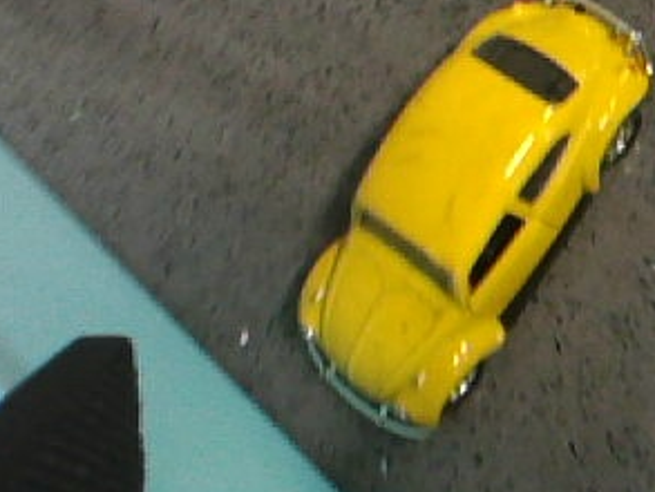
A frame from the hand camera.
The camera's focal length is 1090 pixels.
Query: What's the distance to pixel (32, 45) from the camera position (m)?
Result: 0.364m or so.
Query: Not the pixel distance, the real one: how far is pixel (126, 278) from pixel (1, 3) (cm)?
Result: It comes to 11.1cm.
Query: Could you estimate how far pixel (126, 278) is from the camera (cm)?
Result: 32.8cm.
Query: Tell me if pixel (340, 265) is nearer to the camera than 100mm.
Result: no
